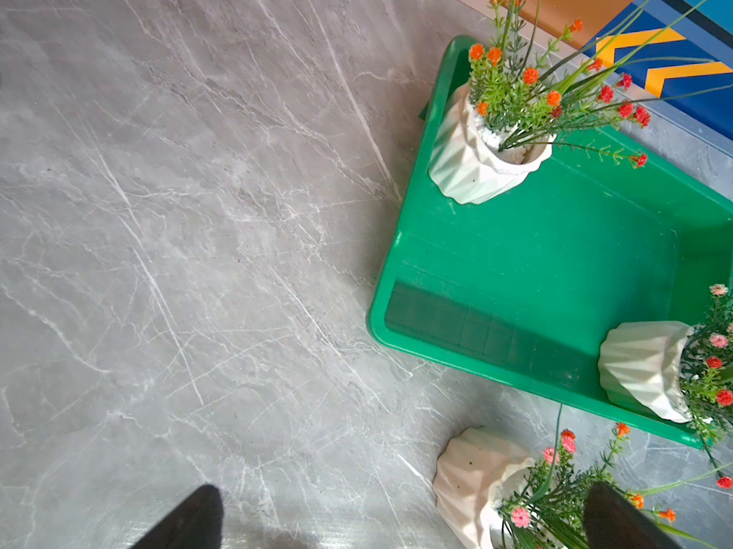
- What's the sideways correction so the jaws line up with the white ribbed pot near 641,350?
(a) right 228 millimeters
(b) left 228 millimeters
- (a)
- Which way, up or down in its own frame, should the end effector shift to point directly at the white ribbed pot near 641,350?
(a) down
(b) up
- (a)
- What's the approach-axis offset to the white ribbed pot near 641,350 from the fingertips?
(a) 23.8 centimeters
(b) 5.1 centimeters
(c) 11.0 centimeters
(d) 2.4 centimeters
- (a)
